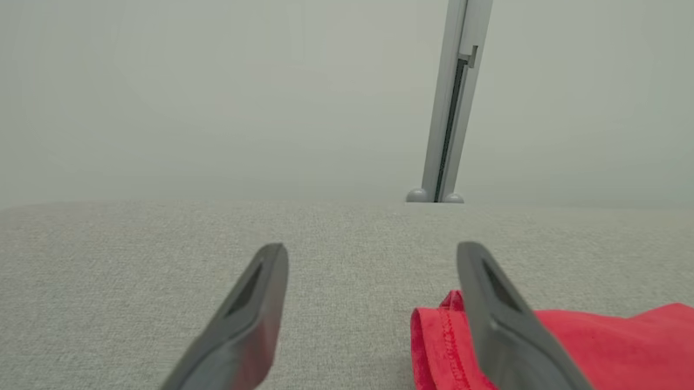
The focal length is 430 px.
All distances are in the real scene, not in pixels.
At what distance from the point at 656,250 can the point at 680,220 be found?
13.2 centimetres

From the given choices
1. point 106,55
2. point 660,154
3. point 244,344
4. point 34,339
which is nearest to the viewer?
point 244,344

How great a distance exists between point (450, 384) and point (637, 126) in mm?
769

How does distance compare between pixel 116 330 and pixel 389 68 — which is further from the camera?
pixel 389 68

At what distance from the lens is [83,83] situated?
0.719 m

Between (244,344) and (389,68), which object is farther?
(389,68)

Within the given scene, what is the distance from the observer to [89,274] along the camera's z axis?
0.335 meters

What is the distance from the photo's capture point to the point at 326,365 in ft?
0.835

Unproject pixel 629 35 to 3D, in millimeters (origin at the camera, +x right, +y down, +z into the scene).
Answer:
(474, -270, 684)

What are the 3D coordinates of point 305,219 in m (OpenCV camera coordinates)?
(-0.041, 0.025, 0.433)

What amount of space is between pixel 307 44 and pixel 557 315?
0.591 metres

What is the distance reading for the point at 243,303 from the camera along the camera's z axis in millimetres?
86

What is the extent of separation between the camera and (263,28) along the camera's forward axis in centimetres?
69.2

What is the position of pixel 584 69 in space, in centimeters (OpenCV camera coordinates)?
(40.7, -21.7, 70.8)

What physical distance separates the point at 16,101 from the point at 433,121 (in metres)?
0.689

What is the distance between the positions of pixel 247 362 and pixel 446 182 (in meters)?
0.760

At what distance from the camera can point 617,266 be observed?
0.367 meters

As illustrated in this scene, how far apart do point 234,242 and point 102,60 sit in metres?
0.498

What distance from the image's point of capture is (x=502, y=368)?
0.075 metres

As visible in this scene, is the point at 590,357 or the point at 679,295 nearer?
the point at 590,357

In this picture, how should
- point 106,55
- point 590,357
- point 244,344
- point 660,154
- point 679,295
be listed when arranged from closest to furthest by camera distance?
point 244,344 < point 590,357 < point 679,295 < point 106,55 < point 660,154

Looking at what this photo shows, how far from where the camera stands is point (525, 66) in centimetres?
70.8

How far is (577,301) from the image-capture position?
1.028ft
